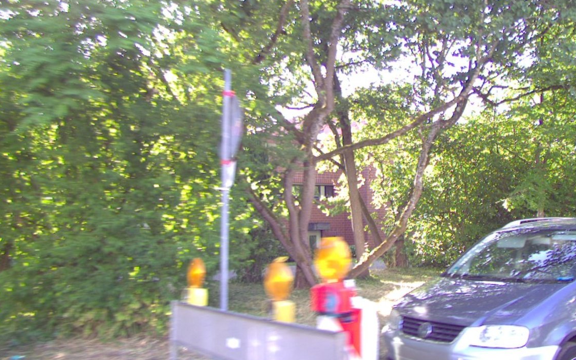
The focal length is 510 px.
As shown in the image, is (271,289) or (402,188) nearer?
(271,289)

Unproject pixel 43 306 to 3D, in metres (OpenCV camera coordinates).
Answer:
(-3.28, 1.65, 6.96)

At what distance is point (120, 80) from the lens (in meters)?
5.13

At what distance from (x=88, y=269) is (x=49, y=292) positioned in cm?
85

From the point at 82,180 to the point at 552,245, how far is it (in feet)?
16.5

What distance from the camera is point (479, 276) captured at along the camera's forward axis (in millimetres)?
4663

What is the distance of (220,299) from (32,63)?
6163mm

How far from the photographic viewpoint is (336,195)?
16.7 m

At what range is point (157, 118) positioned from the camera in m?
5.42

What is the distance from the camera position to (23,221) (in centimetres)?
727

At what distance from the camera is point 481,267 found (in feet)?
16.2

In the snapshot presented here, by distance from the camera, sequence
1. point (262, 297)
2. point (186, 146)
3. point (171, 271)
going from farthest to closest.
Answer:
point (262, 297) > point (171, 271) > point (186, 146)

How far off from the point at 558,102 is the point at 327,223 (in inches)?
650

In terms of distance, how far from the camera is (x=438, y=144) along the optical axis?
578 inches

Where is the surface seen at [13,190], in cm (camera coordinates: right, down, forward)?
(-368, 16, 708)

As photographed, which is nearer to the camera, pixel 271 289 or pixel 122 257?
pixel 122 257

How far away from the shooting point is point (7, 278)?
699cm

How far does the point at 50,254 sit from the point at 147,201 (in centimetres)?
138

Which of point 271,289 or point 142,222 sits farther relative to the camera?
point 271,289

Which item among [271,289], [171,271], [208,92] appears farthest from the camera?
[271,289]

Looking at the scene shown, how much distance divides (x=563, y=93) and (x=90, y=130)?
35.3ft

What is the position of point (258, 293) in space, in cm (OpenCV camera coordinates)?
(-59, 222, 1022)

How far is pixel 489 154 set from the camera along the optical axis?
14.2 meters
